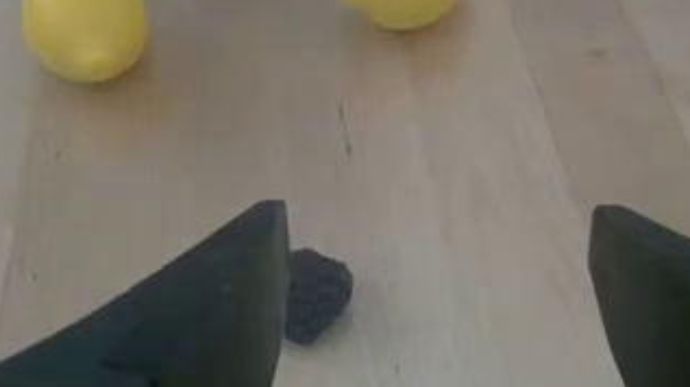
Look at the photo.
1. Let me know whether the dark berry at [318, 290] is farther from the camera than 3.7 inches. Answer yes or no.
Yes
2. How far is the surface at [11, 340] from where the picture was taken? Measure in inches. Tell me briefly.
Roughly 8.6 inches.
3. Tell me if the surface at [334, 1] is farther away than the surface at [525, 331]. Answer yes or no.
Yes
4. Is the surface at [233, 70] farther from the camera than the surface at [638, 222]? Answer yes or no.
Yes
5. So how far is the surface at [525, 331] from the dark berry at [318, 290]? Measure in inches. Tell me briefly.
Estimated: 2.5 inches.
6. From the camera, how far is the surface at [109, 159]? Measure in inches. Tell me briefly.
Maybe 9.9 inches.
